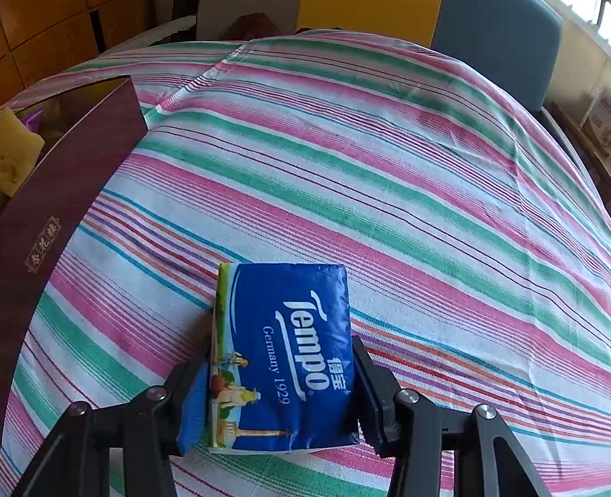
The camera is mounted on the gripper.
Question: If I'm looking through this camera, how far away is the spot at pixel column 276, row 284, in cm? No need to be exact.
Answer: approx. 10 cm

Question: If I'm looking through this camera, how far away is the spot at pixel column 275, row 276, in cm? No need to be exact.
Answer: approx. 11 cm

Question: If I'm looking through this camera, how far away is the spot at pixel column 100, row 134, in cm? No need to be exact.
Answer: approx. 13 cm

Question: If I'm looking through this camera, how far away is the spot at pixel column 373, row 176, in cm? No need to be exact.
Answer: approx. 19 cm

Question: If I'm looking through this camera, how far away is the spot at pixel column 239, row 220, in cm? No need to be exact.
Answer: approx. 15 cm

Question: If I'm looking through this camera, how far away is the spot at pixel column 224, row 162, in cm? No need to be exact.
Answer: approx. 18 cm

